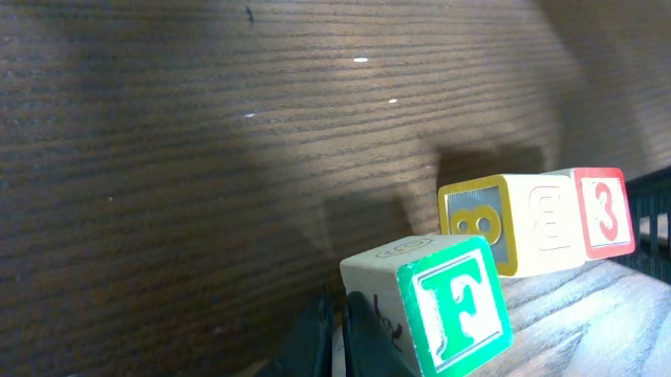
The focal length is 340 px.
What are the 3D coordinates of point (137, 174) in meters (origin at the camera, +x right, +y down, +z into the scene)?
(-0.050, -0.004, 0.085)

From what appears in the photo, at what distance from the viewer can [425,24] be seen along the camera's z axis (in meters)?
0.13

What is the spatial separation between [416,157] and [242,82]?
64 millimetres

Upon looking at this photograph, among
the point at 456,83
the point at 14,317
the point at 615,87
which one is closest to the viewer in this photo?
the point at 14,317

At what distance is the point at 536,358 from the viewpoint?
134mm

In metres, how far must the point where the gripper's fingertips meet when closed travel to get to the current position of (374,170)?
0.05

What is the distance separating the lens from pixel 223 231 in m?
0.09

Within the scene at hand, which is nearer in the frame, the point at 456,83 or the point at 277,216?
the point at 277,216

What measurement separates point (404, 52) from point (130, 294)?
11.7 cm

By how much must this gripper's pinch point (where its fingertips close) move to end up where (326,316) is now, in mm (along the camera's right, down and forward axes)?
(-2, -3, -13)

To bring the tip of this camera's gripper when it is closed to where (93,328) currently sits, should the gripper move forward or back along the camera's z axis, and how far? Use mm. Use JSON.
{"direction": "back", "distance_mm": 18}

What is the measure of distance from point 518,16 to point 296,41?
118mm

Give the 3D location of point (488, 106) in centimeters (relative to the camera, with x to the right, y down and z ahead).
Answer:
(6.3, -3.5, 14.3)

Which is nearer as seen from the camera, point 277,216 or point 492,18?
point 277,216

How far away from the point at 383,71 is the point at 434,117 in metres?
0.03

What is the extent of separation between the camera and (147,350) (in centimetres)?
8.0

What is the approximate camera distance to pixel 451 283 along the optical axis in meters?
0.08

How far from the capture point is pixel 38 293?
0.07m

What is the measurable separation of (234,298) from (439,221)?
0.243 ft

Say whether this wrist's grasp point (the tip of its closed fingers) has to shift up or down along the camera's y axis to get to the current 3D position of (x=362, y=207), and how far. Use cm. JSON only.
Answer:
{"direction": "up", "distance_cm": 2.8}

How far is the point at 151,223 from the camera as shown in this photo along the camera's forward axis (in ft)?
0.28

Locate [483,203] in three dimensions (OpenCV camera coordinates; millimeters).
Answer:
(44, 4, 103)

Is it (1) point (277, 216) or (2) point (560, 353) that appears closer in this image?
(1) point (277, 216)

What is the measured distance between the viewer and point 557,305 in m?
0.14

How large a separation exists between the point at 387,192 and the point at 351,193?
0.01 metres

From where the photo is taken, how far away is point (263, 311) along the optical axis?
9.3 centimetres

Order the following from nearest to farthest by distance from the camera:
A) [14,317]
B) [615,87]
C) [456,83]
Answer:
[14,317] < [456,83] < [615,87]
